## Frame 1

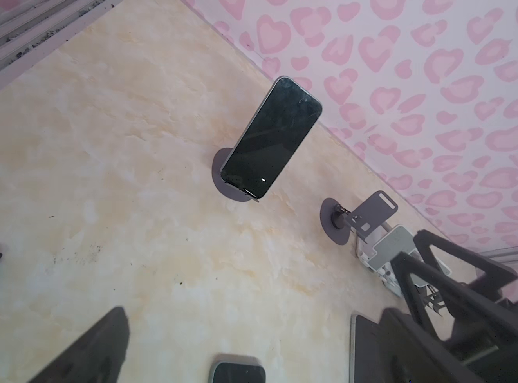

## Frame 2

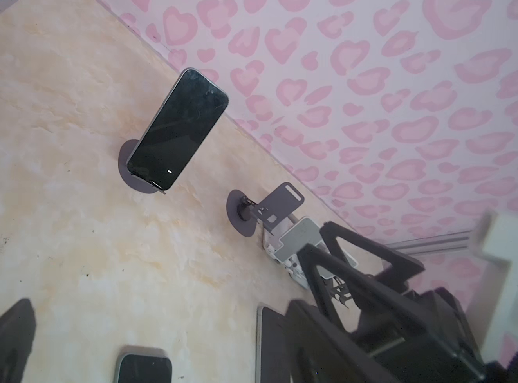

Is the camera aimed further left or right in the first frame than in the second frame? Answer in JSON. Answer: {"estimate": "left"}
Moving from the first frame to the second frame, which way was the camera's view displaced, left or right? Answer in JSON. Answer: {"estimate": "right"}
